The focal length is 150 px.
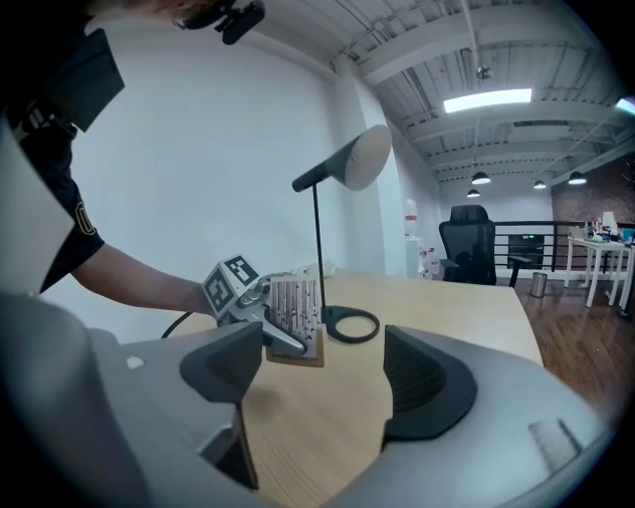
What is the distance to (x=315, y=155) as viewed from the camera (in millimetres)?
956

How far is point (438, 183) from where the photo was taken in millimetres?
3986

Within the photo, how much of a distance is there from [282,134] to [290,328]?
104.6 cm

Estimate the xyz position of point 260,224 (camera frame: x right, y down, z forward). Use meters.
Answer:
(-0.286, -0.149, 0.735)

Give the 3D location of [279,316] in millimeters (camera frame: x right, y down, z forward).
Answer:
(-54, 91, 208)

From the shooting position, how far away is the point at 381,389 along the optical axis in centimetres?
20.3

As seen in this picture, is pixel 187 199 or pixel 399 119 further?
pixel 399 119

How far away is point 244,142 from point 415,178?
3.284 meters

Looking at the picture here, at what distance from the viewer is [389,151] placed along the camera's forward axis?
0.273 m

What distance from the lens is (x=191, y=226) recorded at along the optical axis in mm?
532

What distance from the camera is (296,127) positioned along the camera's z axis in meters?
0.847

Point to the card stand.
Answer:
(294, 310)

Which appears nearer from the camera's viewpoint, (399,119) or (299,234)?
(299,234)

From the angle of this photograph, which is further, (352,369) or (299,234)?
(299,234)

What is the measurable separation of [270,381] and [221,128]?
3.347ft

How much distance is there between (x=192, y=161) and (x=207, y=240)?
371 mm

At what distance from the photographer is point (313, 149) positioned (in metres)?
0.946

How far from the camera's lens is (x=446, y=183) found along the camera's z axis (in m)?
3.819
